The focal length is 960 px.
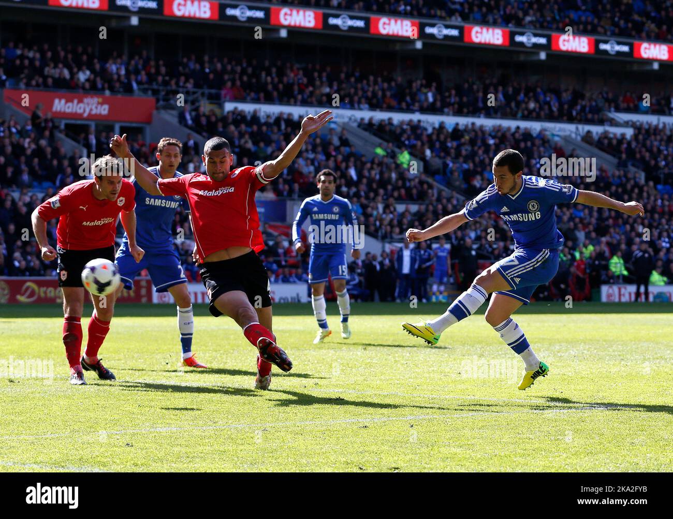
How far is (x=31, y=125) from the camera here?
33.1 m

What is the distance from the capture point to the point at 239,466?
5289 millimetres

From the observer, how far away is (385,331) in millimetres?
17828

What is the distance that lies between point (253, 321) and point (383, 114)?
120 ft

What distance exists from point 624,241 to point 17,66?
2462 centimetres

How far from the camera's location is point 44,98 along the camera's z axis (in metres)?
36.3

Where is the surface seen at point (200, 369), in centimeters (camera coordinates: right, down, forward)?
(-154, 124, 1094)

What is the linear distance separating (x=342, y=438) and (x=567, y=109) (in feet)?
155

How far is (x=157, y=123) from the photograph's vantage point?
38.2 meters

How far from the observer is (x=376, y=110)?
1714 inches

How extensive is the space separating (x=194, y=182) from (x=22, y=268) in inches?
797

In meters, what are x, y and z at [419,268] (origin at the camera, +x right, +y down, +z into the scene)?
(2.78, 0.29, 32.28)

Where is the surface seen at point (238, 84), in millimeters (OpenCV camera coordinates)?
(-4191, -7474, 41219)

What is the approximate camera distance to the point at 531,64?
54.2m

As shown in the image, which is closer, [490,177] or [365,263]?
[365,263]

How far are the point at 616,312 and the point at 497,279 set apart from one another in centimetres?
1836

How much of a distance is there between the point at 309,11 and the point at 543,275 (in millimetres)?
36385

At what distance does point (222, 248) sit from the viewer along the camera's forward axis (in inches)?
336

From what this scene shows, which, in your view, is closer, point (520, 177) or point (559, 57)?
point (520, 177)

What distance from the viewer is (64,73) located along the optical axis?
3709 cm
